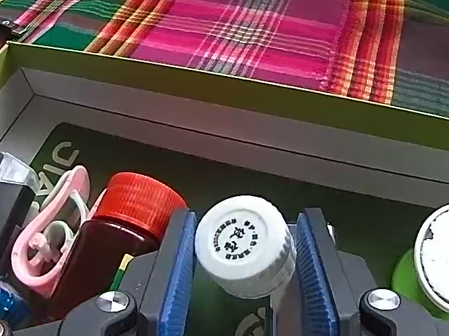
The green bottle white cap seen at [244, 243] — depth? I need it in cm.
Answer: Around 11.1 centimetres.
